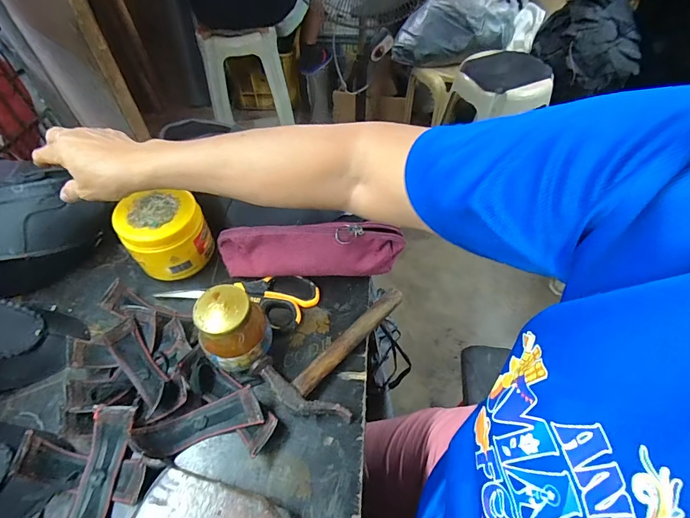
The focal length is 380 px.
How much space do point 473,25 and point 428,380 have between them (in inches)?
45.51

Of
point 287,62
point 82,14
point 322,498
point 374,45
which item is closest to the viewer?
point 322,498

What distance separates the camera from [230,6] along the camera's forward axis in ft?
5.79

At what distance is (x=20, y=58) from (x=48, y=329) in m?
1.83

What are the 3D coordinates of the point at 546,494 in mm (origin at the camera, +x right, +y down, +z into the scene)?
(113, 132, 213)

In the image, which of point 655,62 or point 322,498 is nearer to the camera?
point 322,498

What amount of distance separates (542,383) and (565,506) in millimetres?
62

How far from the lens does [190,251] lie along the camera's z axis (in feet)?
1.54

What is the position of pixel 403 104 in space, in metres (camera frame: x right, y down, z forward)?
(0.255, -0.676, 1.673)

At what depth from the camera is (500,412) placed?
0.25 metres

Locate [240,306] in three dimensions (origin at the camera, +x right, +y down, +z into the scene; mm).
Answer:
(-101, 46, 370)

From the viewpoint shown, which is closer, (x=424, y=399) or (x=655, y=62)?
(x=424, y=399)

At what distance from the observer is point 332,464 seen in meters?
0.37

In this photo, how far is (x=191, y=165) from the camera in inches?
14.26

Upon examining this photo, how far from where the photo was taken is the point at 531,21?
4.585ft

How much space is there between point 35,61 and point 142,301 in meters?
1.83

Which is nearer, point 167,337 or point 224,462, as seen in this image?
point 224,462

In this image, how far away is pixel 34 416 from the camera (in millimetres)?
399

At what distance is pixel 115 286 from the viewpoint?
458 mm

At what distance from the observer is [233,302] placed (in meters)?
0.37

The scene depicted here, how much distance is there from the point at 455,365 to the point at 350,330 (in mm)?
856

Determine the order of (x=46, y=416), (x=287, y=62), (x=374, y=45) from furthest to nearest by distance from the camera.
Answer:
(x=287, y=62) → (x=374, y=45) → (x=46, y=416)

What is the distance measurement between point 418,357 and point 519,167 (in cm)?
103.5
